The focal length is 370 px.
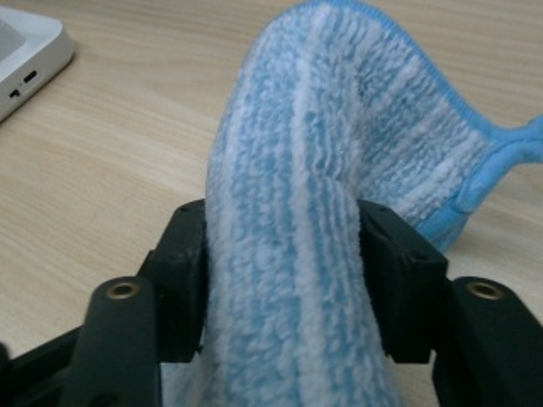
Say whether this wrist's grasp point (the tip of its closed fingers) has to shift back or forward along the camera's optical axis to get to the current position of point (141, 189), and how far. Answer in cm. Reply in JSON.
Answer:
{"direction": "forward", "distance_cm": 4.5}

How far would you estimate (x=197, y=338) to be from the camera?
2.78 inches

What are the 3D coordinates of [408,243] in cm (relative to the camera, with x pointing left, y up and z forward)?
(-2.7, -0.8, 7.6)

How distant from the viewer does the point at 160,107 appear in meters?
0.185

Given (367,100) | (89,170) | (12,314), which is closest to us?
(367,100)

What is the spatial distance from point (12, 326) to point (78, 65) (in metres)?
0.151

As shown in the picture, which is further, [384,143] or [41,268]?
[41,268]

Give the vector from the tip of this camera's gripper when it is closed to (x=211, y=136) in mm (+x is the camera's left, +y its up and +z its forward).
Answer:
(30, 38, 60)

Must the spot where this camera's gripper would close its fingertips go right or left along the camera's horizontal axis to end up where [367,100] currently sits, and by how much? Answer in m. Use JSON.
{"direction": "right", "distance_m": 0.022}

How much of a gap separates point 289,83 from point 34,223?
129 mm

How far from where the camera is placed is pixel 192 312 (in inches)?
2.69

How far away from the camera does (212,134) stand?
173 millimetres

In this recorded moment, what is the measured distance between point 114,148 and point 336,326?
148 mm

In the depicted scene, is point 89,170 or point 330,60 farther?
point 89,170

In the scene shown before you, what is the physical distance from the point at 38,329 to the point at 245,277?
0.339ft

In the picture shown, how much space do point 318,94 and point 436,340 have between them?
56 mm

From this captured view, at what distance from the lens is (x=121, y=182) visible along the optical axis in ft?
0.526

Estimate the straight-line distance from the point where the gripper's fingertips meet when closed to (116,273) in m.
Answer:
0.068

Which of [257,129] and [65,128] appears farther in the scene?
[65,128]

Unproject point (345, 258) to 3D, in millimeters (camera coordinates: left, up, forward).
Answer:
(-14, -10, 70)

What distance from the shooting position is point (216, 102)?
0.185 m

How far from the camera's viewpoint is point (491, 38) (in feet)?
0.665

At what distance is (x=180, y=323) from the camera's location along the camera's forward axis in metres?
0.069

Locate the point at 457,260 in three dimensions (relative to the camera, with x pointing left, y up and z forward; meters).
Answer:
(-0.066, -0.020, 0.135)

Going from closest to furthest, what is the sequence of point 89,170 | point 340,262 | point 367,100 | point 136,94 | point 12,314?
point 340,262 → point 367,100 → point 12,314 → point 89,170 → point 136,94

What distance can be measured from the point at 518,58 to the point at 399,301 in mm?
182

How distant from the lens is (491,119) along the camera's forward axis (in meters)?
0.172
